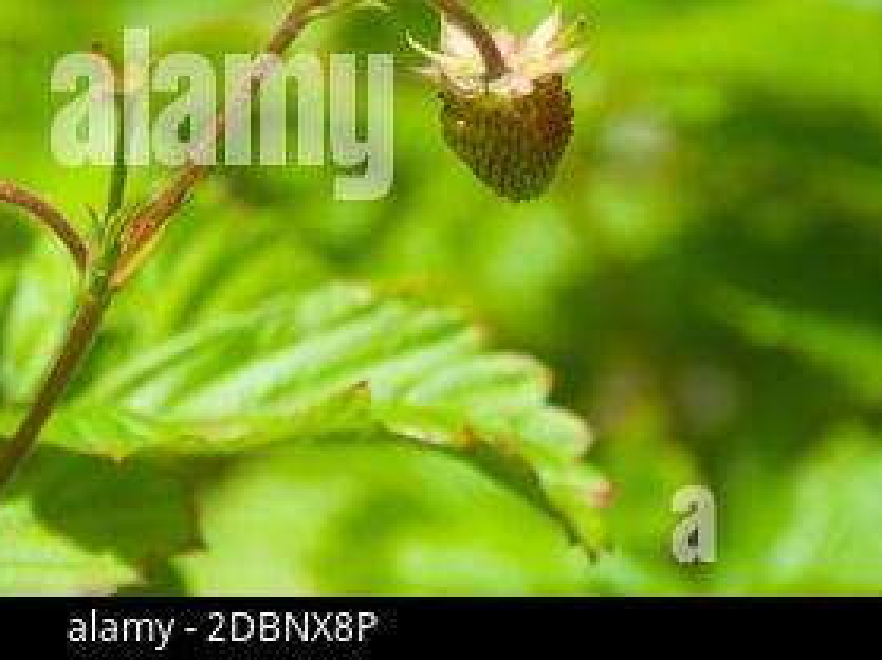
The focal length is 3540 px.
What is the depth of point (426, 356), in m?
0.26
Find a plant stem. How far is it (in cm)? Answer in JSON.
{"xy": [147, 226], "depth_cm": 21.6}
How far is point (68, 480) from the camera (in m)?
0.24
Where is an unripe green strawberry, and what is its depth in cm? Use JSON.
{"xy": [509, 106], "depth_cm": 22.0}
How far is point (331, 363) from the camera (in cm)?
25.4
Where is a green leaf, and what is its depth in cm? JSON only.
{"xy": [341, 395], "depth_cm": 23.2}
